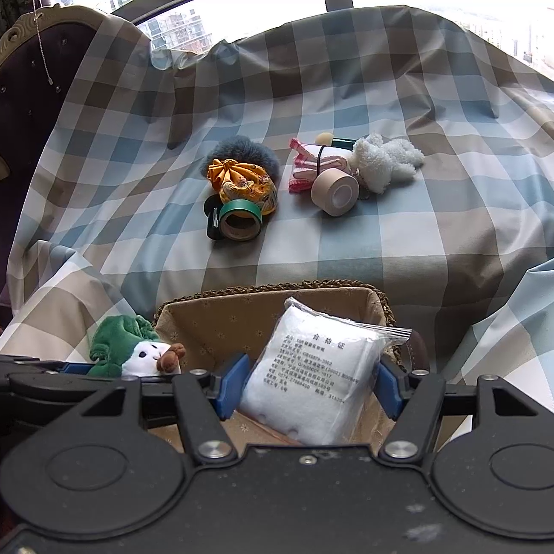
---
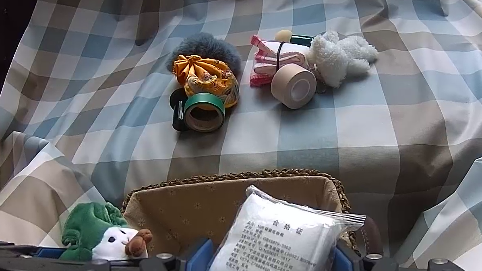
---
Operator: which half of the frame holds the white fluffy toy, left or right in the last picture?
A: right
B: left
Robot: A
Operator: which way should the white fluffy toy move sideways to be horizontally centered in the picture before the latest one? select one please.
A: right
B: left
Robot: B
